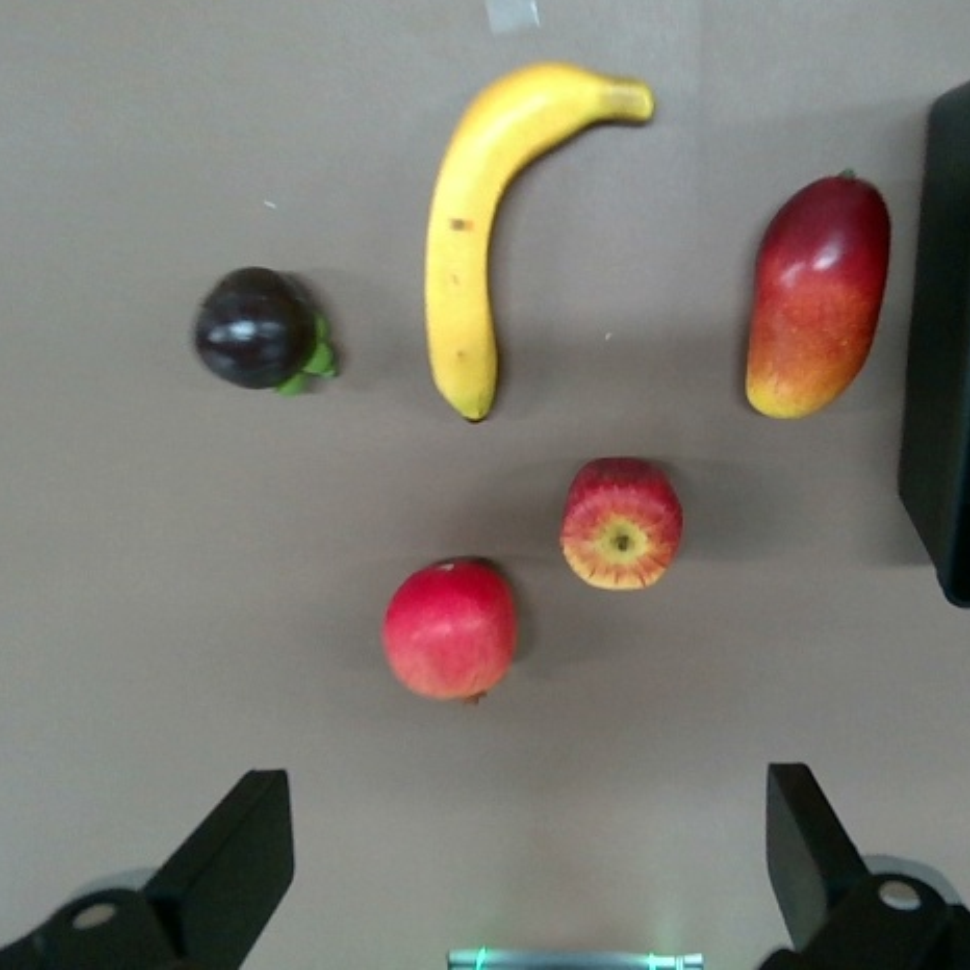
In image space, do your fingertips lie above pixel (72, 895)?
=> yes
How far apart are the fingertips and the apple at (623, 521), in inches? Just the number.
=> 10.3
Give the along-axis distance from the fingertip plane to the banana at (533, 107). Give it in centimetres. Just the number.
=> 23.3
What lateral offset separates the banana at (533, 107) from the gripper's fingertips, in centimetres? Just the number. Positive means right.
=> -1.4
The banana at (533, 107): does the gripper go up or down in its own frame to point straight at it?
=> up
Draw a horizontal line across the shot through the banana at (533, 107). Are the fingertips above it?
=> no
